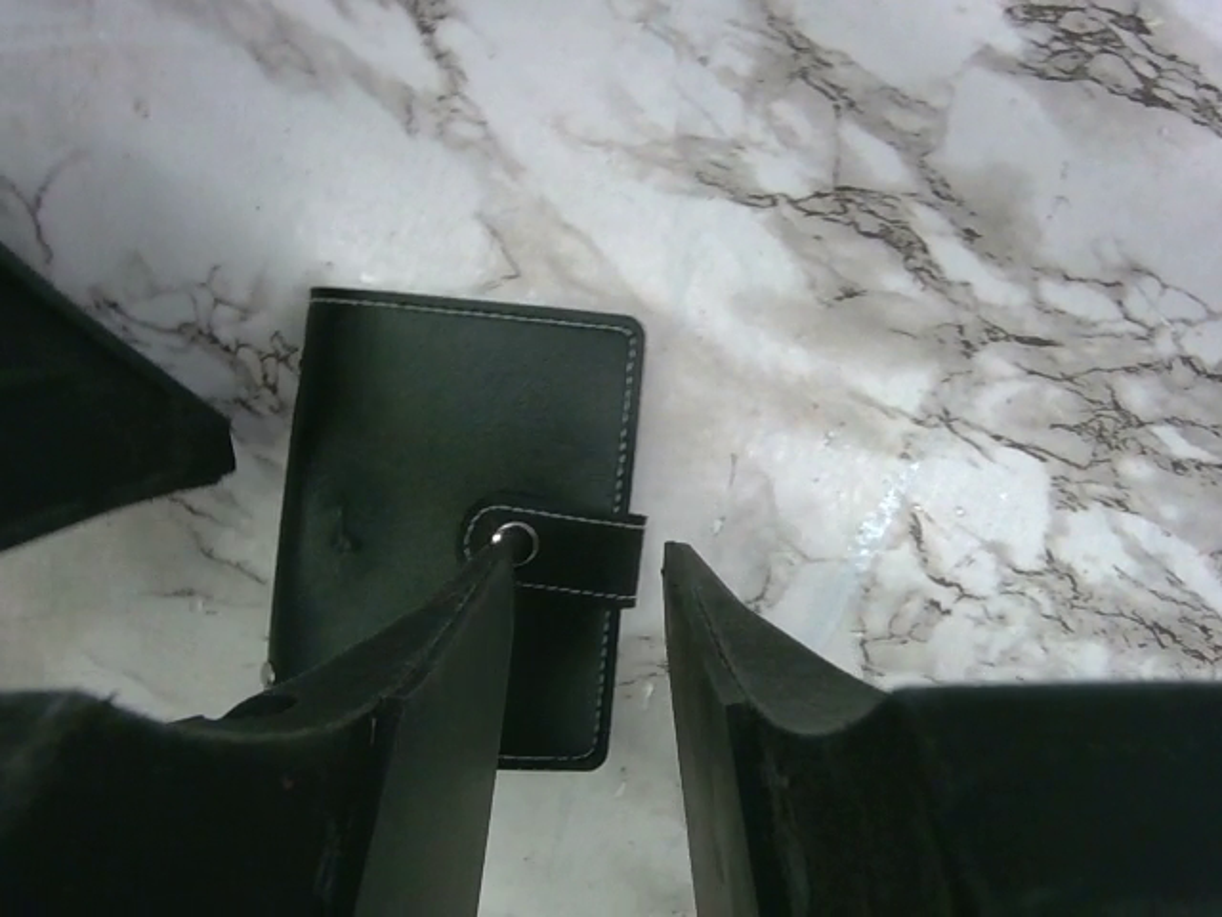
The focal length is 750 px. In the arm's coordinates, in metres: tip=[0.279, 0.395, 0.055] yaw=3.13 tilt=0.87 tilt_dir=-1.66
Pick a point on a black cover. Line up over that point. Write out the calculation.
Black cover: pixel (104, 434)
Spot straight below the gripper: (581, 551)
Error right in the picture ≈ -0.083 m
Error up in the picture ≈ 0.025 m
Picture right, in the arm's axes = (cos(yaw), sin(yaw)) = (cos(3.13), sin(3.13)) = (-1.000, 0.012)
Picture up, in the arm's axes = (-sin(yaw), cos(yaw)) = (-0.012, -1.000)
Move = error right × picture right + error up × picture up = -0.083 × (-1.000, 0.012) + 0.025 × (-0.012, -1.000) = (0.083, -0.026) m
Goal = tip + move = (0.279, 0.395) + (0.083, -0.026) = (0.362, 0.369) m
Length of the move = √(0.083² + (-0.026)²) = 0.087 m
Already lined up (within 0.02 m)? 0.087 ≥ 0.02, so no
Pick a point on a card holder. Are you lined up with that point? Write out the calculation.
Card holder: pixel (461, 425)
Spot straight below the gripper: (581, 551)
Error right in the picture ≈ -0.026 m
Error up in the picture ≈ 0.028 m
Picture right, in the arm's axes = (cos(yaw), sin(yaw)) = (cos(3.13), sin(3.13)) = (-1.000, 0.012)
Picture up, in the arm's axes = (-sin(yaw), cos(yaw)) = (-0.012, -1.000)
Move = error right × picture right + error up × picture up = -0.026 × (-1.000, 0.012) + 0.028 × (-0.012, -1.000) = (0.026, -0.028) m
Goal = tip + move = (0.279, 0.395) + (0.026, -0.028) = (0.305, 0.367) m
Length of the move = √(0.026² + (-0.028)²) = 0.038 m
Lined up (within 0.02 m)? 0.038 ≥ 0.02, so no
